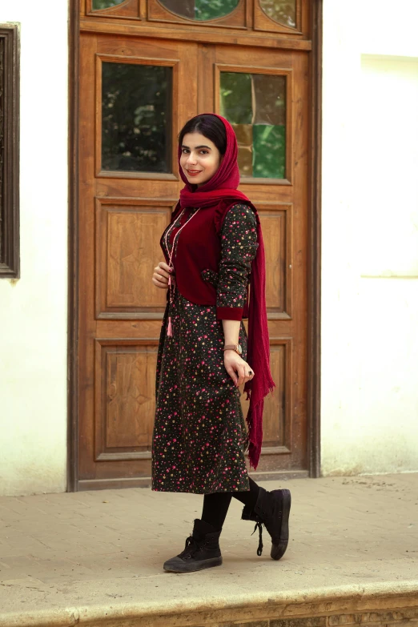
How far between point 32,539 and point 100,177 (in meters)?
2.81

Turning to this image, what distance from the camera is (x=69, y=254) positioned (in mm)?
9993

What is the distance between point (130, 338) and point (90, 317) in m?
0.30

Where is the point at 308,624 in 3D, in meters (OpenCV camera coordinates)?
(0.40, 1.24, 6.73)

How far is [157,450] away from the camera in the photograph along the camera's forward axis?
23.5ft

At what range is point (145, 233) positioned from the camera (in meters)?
10.4

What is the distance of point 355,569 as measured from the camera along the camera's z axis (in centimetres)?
723

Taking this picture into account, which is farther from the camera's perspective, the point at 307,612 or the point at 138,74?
the point at 138,74

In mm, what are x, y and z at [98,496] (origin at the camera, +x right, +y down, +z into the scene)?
(-652, 1078, 9924)

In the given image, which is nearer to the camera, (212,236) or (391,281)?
(212,236)

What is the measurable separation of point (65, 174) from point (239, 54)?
1.58m

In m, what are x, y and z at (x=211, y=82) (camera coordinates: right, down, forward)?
(0.01, -1.46, 10.67)

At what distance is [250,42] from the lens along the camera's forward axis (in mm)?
10719

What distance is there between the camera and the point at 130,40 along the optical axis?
10343 millimetres

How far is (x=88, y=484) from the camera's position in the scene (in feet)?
33.4

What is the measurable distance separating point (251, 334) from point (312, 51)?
4198 mm

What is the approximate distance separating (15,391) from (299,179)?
2.48 m

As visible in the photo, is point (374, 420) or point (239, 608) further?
point (374, 420)

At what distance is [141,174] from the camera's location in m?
10.4

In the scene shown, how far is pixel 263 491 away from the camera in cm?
730

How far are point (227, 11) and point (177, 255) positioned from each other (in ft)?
13.2
